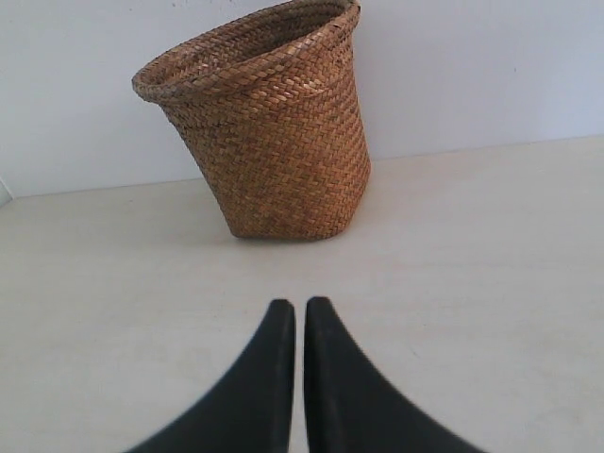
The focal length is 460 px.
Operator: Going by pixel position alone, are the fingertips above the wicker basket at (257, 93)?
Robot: No
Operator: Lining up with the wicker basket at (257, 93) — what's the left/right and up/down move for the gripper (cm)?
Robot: Left 3.6cm, then up 2.0cm
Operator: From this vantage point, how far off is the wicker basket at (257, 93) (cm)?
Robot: 43.7cm
